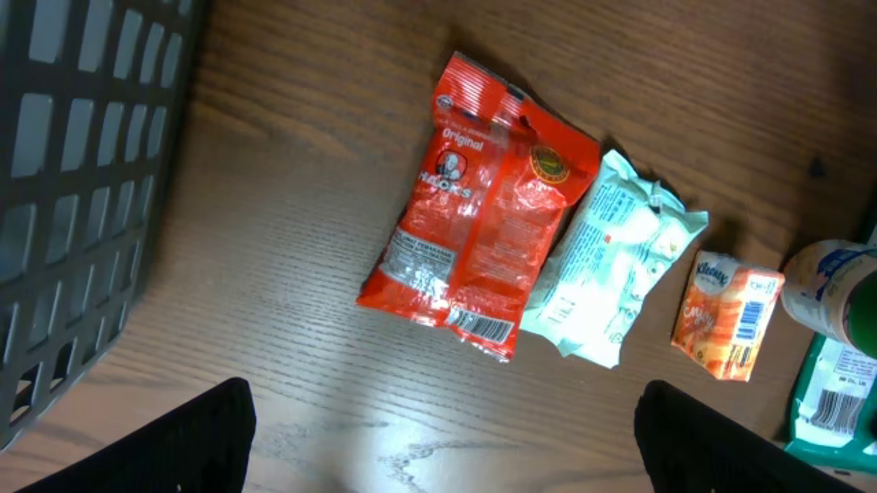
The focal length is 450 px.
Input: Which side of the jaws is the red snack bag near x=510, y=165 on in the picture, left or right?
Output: Right
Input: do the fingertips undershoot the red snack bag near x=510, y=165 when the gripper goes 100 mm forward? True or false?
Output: True
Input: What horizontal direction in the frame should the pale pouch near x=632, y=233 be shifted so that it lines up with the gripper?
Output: Left
